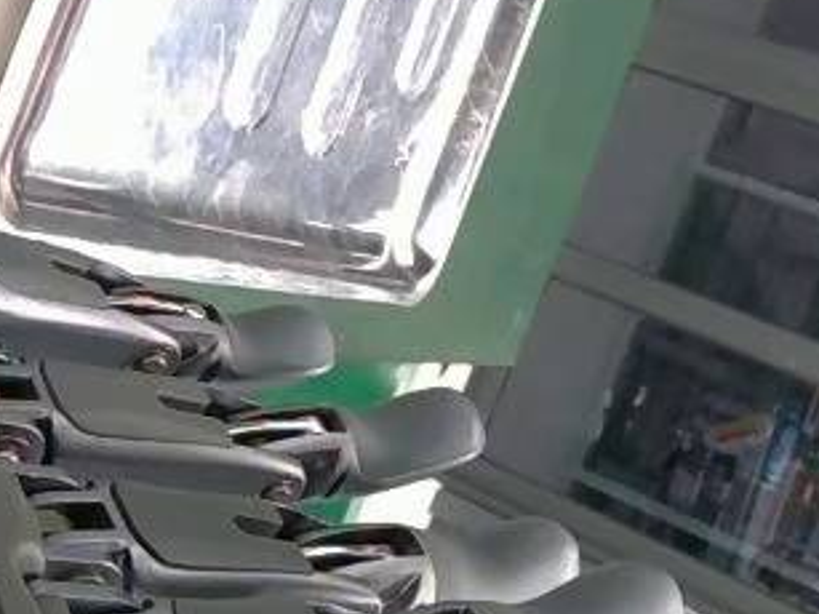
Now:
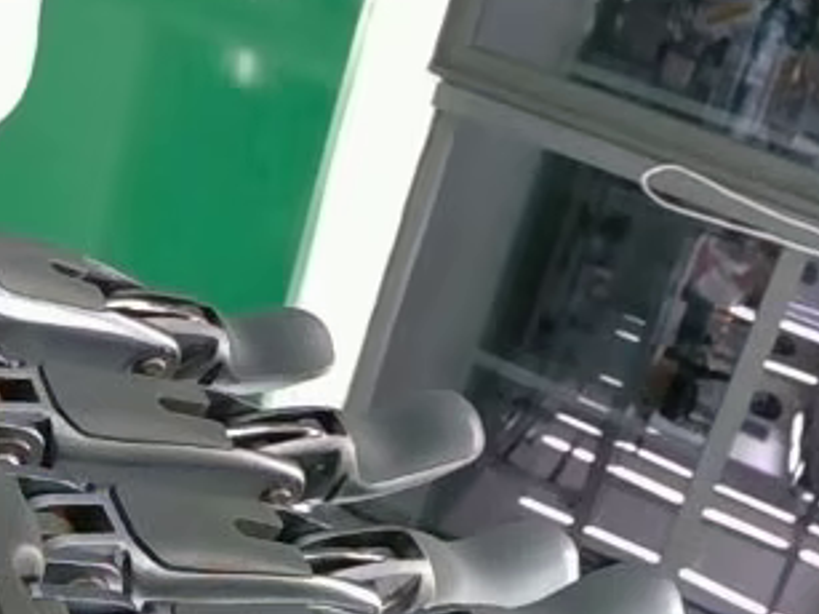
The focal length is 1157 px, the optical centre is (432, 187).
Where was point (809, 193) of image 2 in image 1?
out of view
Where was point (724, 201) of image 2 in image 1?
out of view
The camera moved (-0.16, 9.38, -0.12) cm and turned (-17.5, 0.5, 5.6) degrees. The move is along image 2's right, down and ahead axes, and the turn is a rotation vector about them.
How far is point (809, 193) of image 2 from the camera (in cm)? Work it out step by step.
Same point in image 1: out of view, so can't triangulate
Estimated depth: about 265.8 cm
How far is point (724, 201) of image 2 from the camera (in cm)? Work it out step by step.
Same point in image 1: out of view, so can't triangulate
Estimated depth: about 266.4 cm
